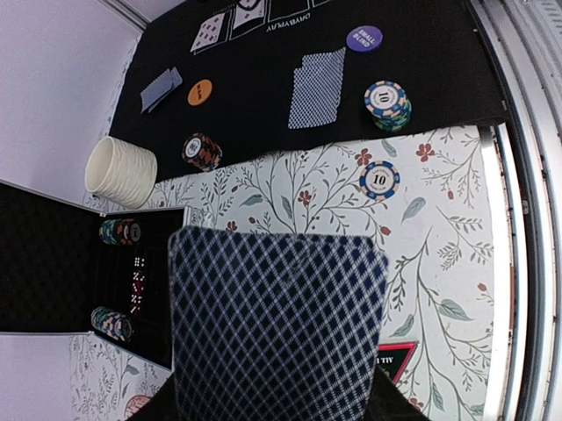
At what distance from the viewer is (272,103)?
14.16 inches

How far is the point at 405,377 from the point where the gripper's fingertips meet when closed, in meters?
0.20

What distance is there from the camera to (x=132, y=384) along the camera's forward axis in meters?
0.37

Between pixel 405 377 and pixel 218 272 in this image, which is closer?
pixel 218 272

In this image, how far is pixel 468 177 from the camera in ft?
0.78

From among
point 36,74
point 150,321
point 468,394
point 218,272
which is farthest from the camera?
point 36,74

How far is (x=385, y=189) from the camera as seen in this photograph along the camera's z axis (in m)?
0.27

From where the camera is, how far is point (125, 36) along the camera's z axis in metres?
0.66

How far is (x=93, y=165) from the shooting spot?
409 millimetres

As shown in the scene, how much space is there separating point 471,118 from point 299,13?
30.2cm

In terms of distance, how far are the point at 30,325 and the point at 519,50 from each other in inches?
27.93

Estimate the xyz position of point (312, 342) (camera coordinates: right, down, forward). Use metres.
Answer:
(0.007, 0.030, 0.060)

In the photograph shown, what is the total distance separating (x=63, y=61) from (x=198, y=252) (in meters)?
0.73

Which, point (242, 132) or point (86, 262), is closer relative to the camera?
point (242, 132)

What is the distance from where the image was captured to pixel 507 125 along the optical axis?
0.24 metres

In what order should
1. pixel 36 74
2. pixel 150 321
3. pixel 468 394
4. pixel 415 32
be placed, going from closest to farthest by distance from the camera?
pixel 468 394, pixel 415 32, pixel 150 321, pixel 36 74

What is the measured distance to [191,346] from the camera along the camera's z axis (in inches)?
2.40

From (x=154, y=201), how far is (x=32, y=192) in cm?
19.0

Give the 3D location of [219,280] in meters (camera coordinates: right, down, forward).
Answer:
(-0.013, 0.016, 0.064)

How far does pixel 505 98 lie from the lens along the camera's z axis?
238 millimetres

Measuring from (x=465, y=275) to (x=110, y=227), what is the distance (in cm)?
45.2

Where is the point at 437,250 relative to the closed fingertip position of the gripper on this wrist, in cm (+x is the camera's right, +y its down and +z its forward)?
(13.9, -1.3, 14.2)

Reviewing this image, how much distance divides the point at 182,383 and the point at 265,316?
0.090 ft

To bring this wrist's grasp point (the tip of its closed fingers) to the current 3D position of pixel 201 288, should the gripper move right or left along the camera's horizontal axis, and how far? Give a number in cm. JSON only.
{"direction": "left", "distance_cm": 1.7}

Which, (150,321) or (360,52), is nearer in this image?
(360,52)

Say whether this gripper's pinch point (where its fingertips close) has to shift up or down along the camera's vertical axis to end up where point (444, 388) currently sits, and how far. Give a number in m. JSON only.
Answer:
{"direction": "down", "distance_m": 0.106}

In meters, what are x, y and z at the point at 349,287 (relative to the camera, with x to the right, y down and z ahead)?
(0.015, 0.017, 0.061)
